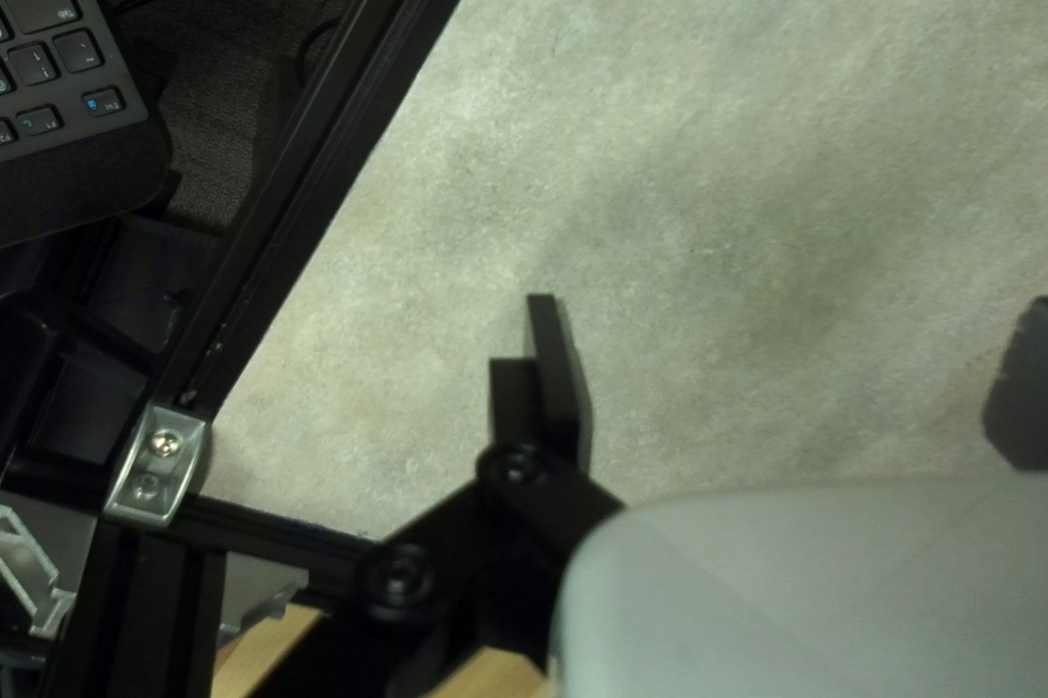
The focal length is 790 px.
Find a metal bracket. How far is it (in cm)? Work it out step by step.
Position in the image: (154, 472)
Edges: (135, 523), (179, 412)
Size in the image = √((179 - 135)² + (523 - 412)²) = 119 px
Actual size ≈ 3.4 cm
Distance = focal length × actual size / size in the image = 790 × 3.4 / 119 = 22.6 cm
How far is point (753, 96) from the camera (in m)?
0.216
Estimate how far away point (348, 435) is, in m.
0.255
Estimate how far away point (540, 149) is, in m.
0.213
